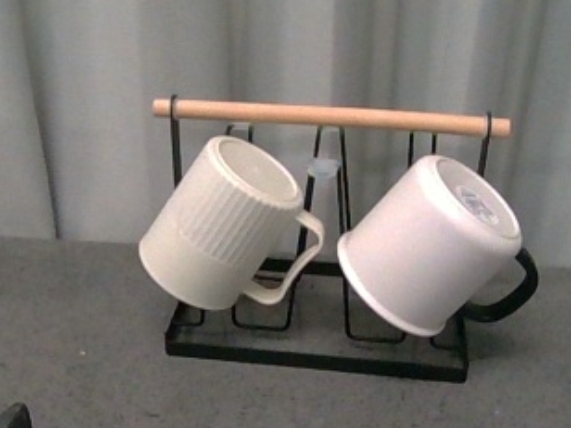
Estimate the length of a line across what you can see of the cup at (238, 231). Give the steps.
Actual span ≈ 11.4 cm
Edges: (190, 303), (283, 167)
Span in the image = √((283 - 190)² + (303 - 167)²) = 165 px
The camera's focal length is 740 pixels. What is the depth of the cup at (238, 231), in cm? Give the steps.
Distance = focal length × actual span / span in the image = 740 × 11.4 / 165 = 51.1 cm
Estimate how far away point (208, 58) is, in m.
0.618
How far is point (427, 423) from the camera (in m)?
0.499
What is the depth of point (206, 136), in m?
0.560
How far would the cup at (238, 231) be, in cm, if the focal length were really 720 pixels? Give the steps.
Distance = focal length × actual span / span in the image = 720 × 11.4 / 165 = 49.7 cm
